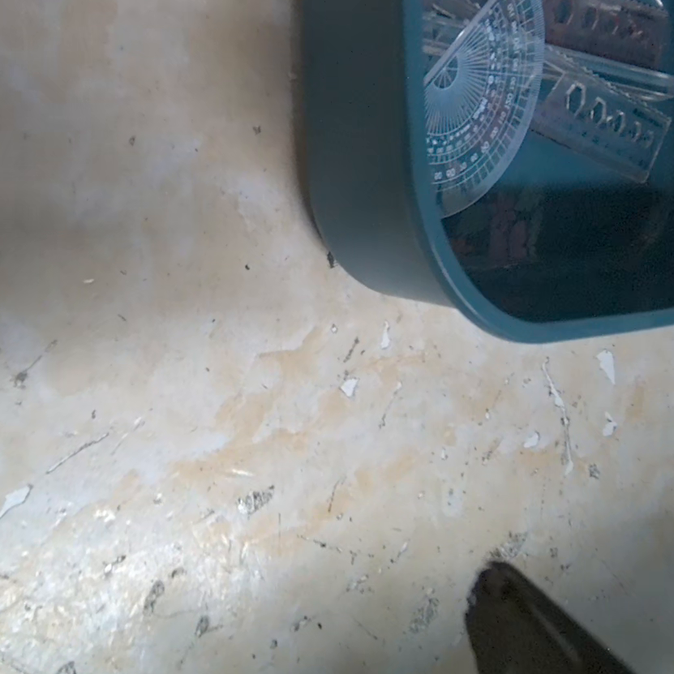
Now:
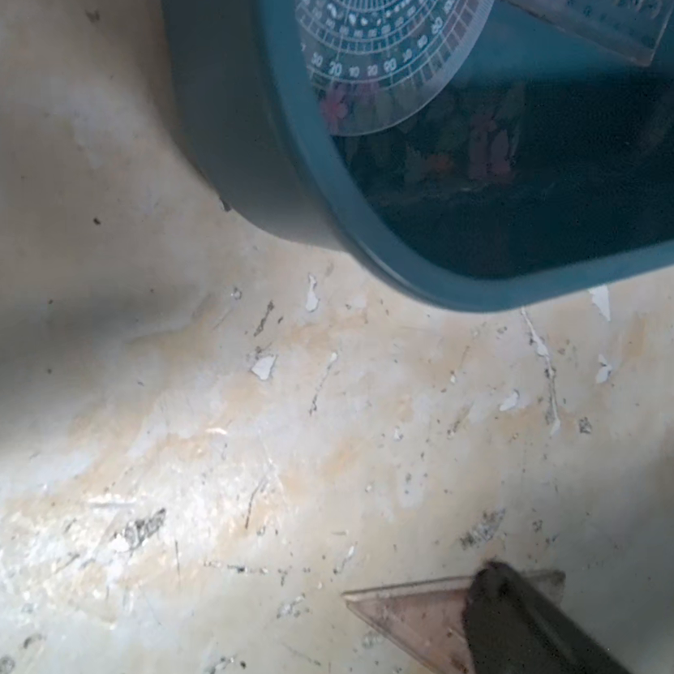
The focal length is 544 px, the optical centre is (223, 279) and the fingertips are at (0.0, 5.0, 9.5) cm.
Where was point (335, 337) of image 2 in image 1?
[400, 370]
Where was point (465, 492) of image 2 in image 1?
[495, 512]
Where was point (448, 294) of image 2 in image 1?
[500, 325]
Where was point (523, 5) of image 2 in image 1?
[547, 134]
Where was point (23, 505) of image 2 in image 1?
[181, 466]
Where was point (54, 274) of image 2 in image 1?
[217, 301]
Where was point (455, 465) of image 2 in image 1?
[488, 488]
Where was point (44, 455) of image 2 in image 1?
[198, 431]
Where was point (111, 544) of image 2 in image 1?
[236, 507]
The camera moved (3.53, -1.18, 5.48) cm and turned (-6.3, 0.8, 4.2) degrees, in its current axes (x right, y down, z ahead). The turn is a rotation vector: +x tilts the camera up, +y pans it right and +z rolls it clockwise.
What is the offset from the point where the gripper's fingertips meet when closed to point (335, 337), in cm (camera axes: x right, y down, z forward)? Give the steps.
In image 1: (400, 370)
Lens distortion: small
Without the rotation = (400, 370) rotated by (6.3, -0.8, -4.2) degrees = (394, 297)
Parallax in x = 394 - 335 = 59 px
Pixels from centre = 394 - 223 = 171 px
Depth = (focal length × move right - pixels from centre × move ahead) / parallax = (544 × 3.53 - 171 × 5.48) / 59 = (1920.32 - 937.08) / 59 = 983.24 / 59 = 16.7 cm
Right of the camera = (x - centre x) × depth / focal length = (335 - 223) × 16.7 / 544 = 3.4 cm
Down from the camera = (y - centre y) × depth / focal length = (337 - 279) × 16.7 / 544 = 1.8 cm
From the fingertips = (right, down, depth) - fingertips = (3.4, 1.8, 16.7) - (0.0, 5.0, 9.5) = (3.4, -3.2, 7.2) cm
Between the fingers? no
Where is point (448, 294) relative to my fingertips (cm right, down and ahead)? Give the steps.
In image 1: (500, 325)
Lens distortion: small
Without the rotation = (500, 325) rotated by (6.3, -0.8, -4.2) degrees = (491, 245)
Parallax in y = 245 - 294 = -49 px
Pixels from centre = 245 - 279 = -34 px
Depth = (focal length × move down - pixels from centre × move ahead) / parallax = (544 × (-1.18) - (-34) × 5.48) / (-49) = (-641.92 - (-186.32)) / (-49) = -455.6 / (-49) = 9.3 cm
Right of the camera = (x - centre x) × depth / focal length = (448 - 223) × 9.3 / 544 = 3.8 cm
Down from the camera = (y - centre y) × depth / focal length = (294 - 279) × 9.3 / 544 = 0.3 cm
From the fingertips = (right, down, depth) - fingertips = (3.8, 0.3, 9.3) - (0.0, 5.0, 9.5) = (3.8, -4.7, -0.2) cm
Between the fingers? no
